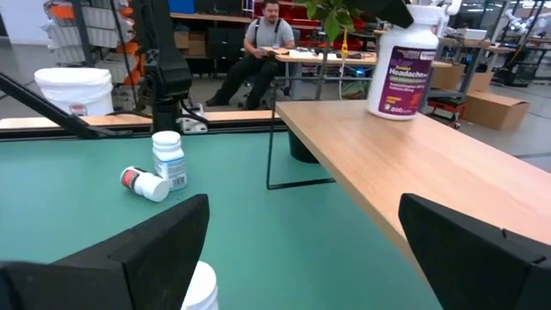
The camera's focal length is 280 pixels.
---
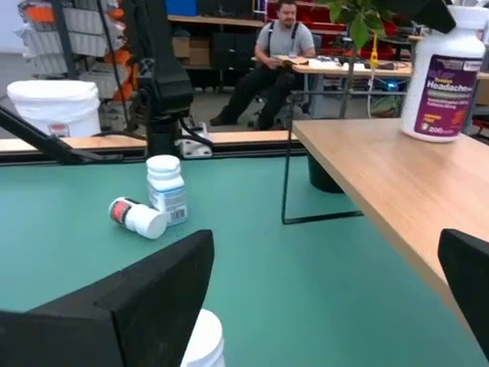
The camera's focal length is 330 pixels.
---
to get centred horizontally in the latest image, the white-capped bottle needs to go right.
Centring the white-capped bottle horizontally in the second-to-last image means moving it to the right.
